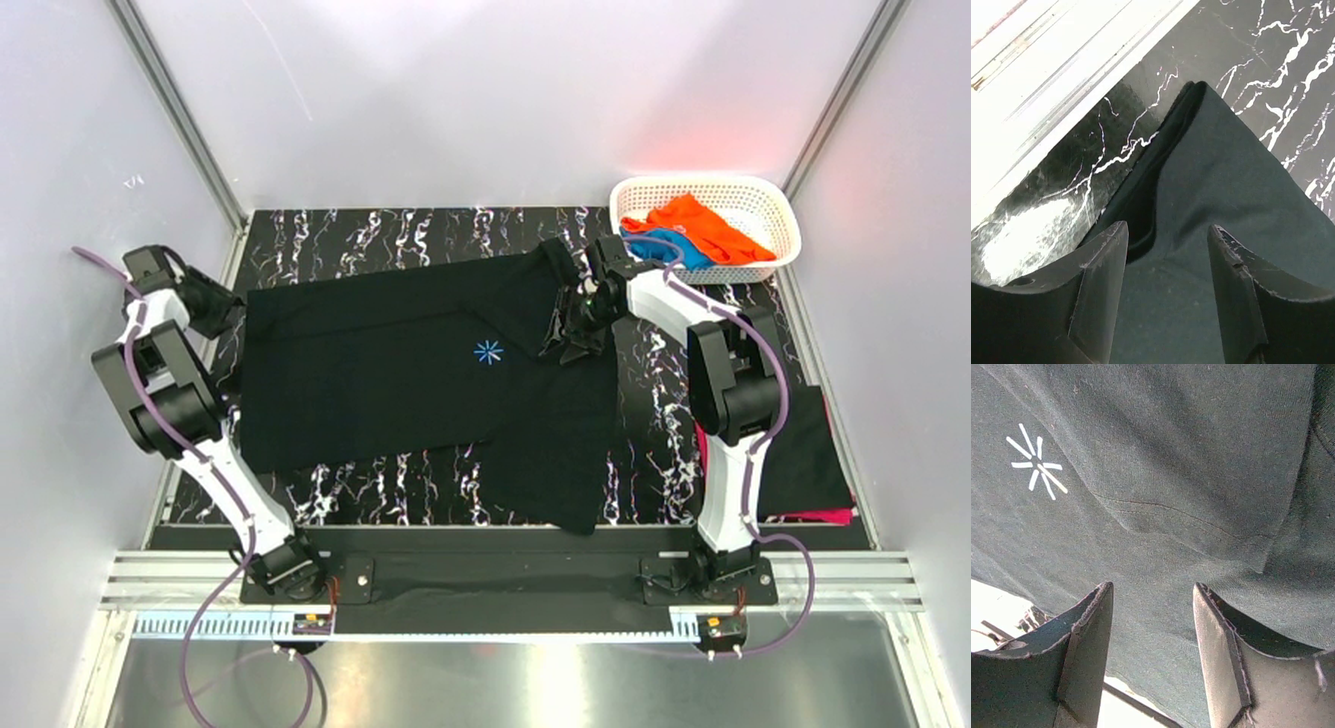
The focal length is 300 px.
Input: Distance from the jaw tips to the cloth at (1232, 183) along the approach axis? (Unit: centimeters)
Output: 7.4
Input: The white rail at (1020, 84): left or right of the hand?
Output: left
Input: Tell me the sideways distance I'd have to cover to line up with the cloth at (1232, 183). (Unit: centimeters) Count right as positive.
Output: +5.0
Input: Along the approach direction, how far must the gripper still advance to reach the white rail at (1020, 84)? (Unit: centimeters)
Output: 5.5
